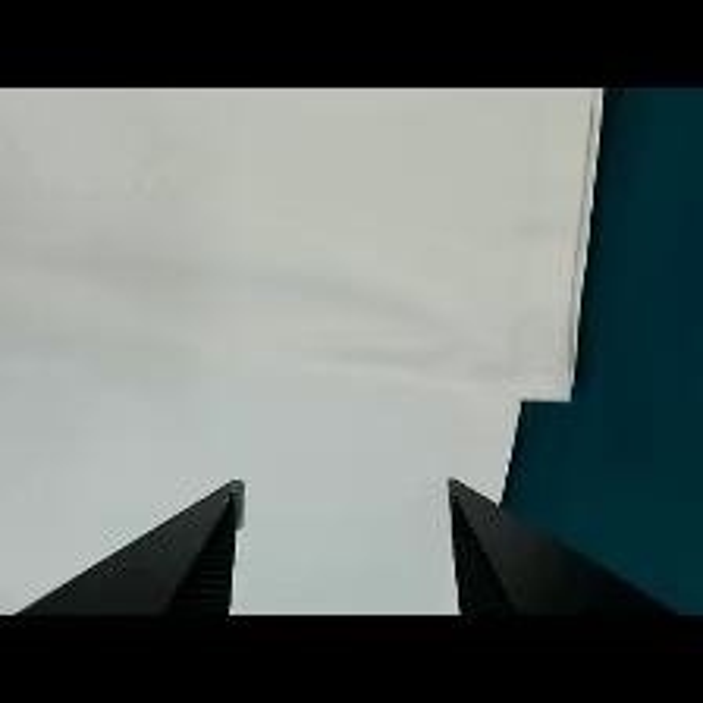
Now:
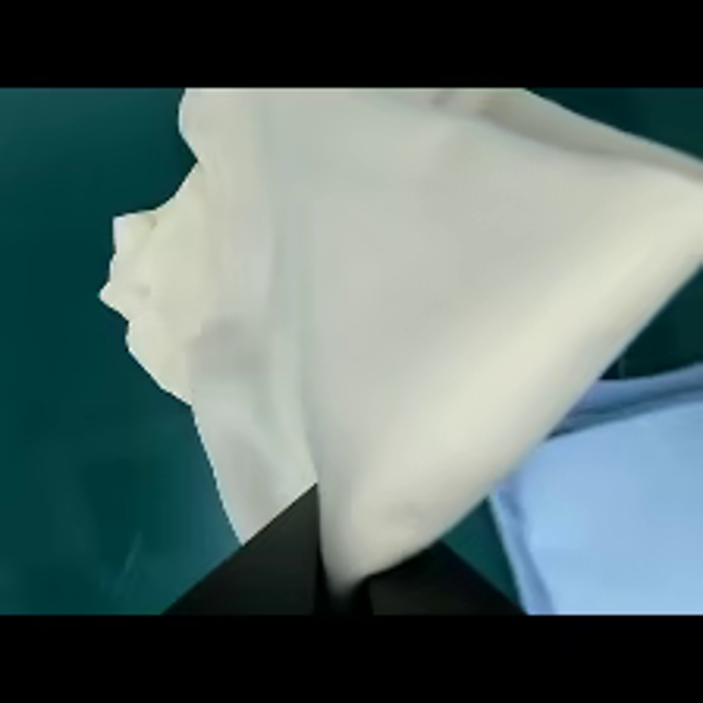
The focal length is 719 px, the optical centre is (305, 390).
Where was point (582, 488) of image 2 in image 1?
out of view
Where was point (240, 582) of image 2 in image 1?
on the gripper
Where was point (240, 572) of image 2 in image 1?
on the gripper
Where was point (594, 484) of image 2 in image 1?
out of view
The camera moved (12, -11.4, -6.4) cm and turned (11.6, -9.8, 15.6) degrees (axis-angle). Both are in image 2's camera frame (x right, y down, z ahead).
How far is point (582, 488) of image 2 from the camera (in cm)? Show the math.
In image 1: out of view, so can't triangulate
Estimated depth ≈ 31.8 cm
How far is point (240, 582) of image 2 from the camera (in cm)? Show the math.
In image 1: it moves with the camera, so can't triangulate
Estimated depth ≈ 11.5 cm
